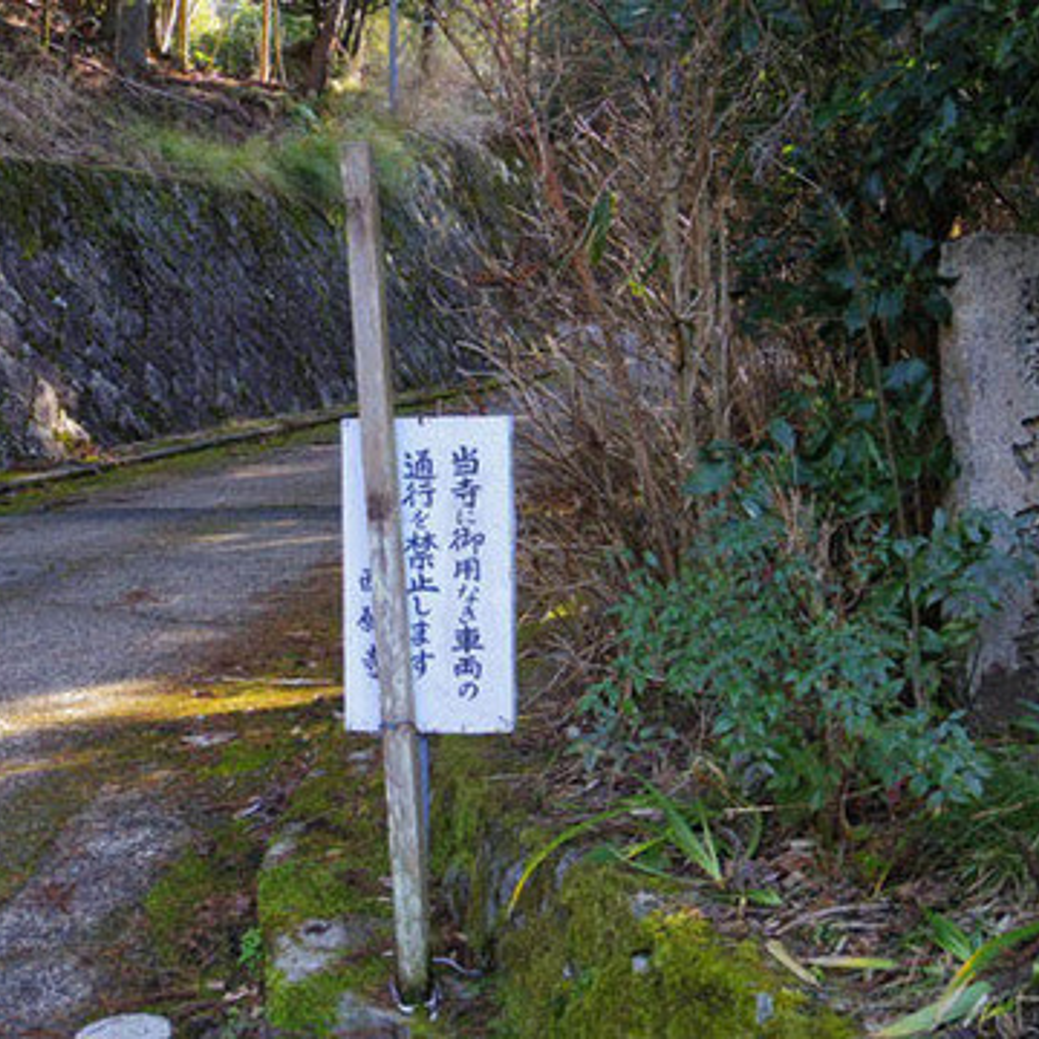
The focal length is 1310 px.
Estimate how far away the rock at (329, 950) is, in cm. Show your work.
Endpoints: (271, 969), (365, 921)
True size ~ 25.8 cm
Size in pixels = sqrt((365 - 271)**2 + (969 - 921)**2) = 106 px
Depth = focal length * true size / size in pixels = 1310 * 25.8 / 106 = 318.8 cm
